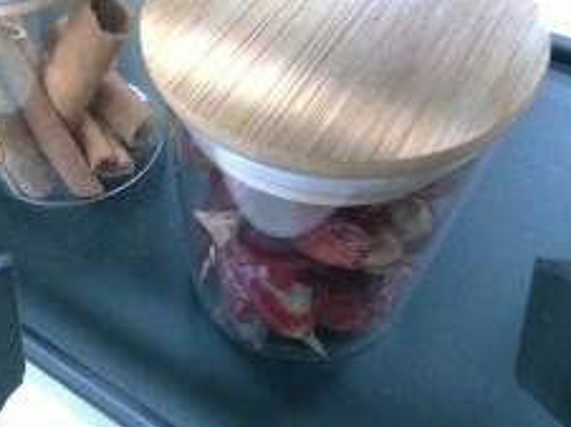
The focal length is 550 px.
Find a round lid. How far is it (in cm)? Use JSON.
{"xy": [347, 54], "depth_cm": 8.7}
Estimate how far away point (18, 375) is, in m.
0.09
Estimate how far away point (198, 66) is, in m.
0.09
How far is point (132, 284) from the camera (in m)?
0.16
